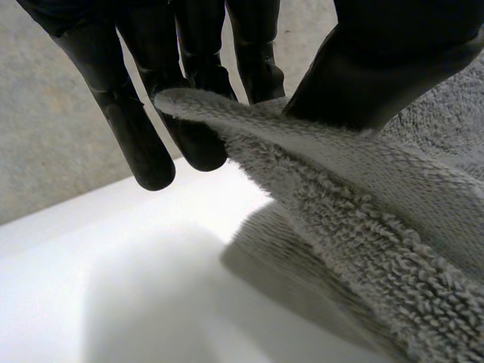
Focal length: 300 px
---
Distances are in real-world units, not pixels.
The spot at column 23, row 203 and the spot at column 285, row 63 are 21.2 in apart.
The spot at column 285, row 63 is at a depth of 24.3 in.
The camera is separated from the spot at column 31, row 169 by 17.7 in.
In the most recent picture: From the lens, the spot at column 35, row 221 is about 16.8 in away.
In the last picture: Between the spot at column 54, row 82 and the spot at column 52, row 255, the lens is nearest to the spot at column 52, row 255.
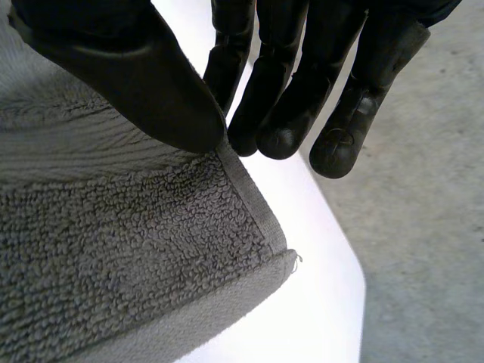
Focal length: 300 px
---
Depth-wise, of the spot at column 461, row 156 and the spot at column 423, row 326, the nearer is the spot at column 461, row 156.
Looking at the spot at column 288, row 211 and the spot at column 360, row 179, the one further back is the spot at column 360, row 179.
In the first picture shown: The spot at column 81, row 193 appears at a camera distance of 19.2 in.
